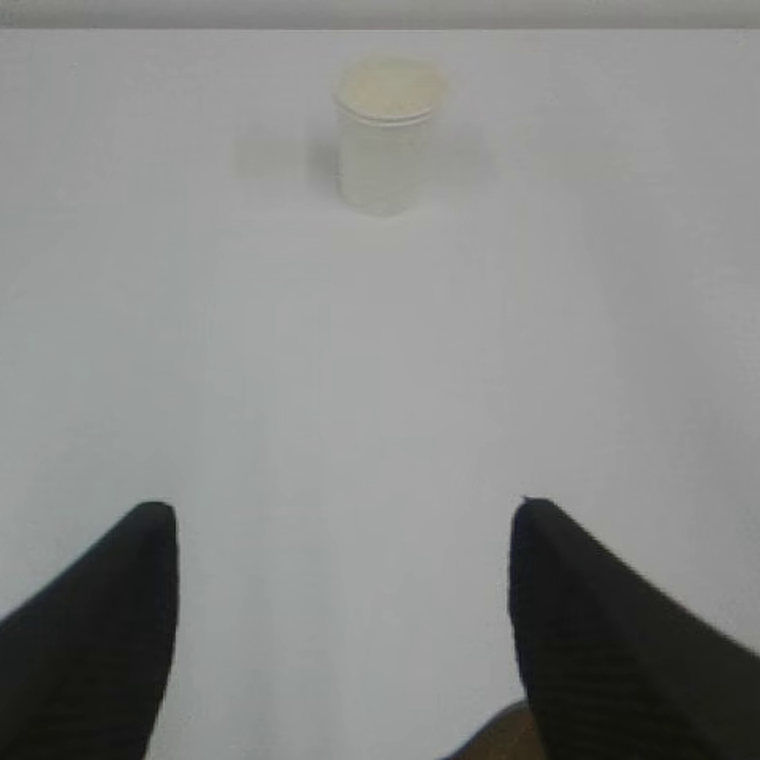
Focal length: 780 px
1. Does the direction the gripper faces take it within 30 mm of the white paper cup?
No
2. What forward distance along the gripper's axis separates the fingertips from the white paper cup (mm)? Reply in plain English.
The forward distance from the fingertips along the tool axis to the white paper cup is 442 mm.
